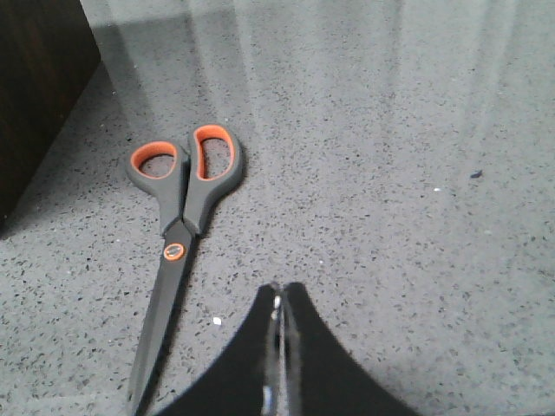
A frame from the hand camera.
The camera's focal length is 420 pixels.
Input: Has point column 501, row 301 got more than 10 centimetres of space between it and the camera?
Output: yes
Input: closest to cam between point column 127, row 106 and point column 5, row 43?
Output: point column 5, row 43
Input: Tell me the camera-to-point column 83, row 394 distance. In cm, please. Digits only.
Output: 18.2
